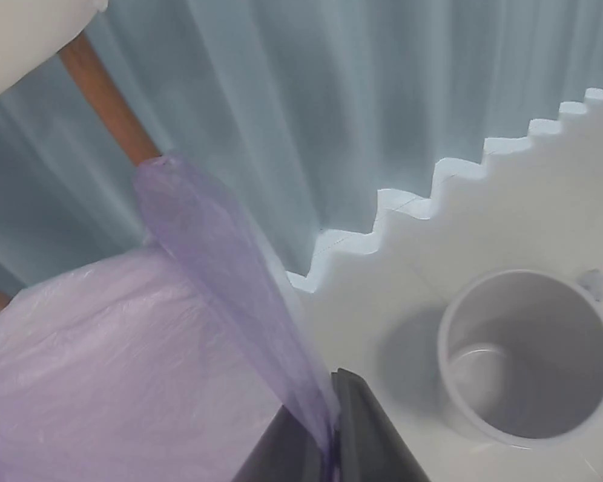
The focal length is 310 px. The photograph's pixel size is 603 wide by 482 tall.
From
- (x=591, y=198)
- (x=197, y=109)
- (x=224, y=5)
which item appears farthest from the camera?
(x=591, y=198)

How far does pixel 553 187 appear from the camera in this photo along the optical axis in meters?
0.685

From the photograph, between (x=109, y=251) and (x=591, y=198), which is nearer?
(x=109, y=251)

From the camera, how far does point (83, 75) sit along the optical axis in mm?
200

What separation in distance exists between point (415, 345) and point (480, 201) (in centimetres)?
42.6

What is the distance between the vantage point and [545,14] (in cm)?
53.0

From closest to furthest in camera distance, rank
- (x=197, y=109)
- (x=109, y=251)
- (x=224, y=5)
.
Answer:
(x=224, y=5) < (x=197, y=109) < (x=109, y=251)

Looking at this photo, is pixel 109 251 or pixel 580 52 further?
pixel 580 52

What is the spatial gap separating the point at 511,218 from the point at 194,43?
0.765 metres

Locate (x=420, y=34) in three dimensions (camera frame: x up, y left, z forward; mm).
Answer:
(360, -205, 454)

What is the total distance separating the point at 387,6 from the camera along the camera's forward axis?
0.440 meters

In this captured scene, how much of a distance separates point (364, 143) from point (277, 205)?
0.649ft

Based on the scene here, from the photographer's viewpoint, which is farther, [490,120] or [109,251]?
[490,120]

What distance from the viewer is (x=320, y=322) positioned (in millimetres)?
668

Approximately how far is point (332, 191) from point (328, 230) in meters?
0.129

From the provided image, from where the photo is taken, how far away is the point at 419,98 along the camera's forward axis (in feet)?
1.819

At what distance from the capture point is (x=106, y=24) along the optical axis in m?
0.324

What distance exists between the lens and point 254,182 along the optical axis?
0.517 meters

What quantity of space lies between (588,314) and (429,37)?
1.634 feet

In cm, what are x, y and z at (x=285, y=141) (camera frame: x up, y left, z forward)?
(17.8, 3.0, 54.3)

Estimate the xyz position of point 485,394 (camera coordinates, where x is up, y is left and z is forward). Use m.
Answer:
(-0.274, -0.314, 0.465)

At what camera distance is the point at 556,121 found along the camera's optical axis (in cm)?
83.0

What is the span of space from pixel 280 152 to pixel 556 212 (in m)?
0.693
